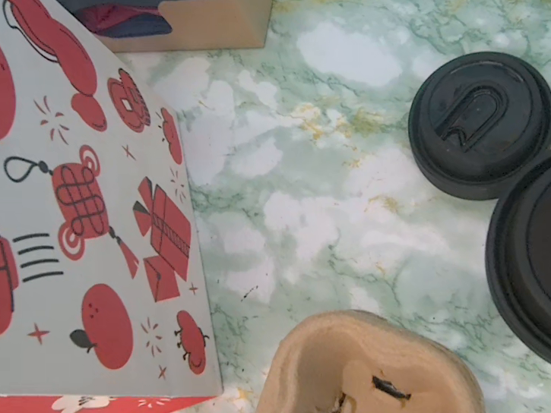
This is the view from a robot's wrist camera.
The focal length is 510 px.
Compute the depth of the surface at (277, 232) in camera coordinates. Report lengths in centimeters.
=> 35.2 cm
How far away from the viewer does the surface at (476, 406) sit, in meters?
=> 0.213 m
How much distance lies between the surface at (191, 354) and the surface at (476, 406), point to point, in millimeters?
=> 166 mm
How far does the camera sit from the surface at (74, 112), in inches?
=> 11.0 in
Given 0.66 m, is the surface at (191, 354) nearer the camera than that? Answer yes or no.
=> yes
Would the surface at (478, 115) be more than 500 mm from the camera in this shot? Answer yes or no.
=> no
